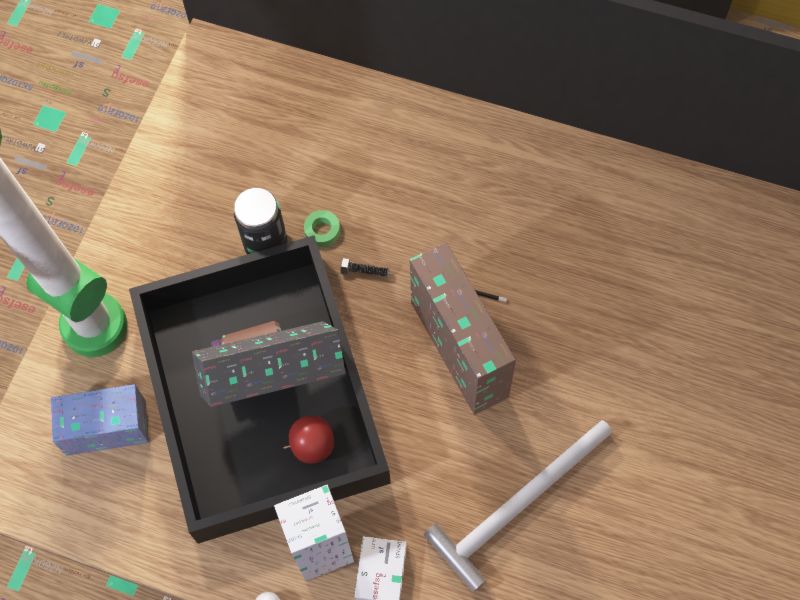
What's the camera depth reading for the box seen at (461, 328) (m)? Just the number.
1.77
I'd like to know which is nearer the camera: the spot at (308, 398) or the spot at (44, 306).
spot at (308, 398)
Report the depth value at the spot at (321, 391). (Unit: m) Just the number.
1.91
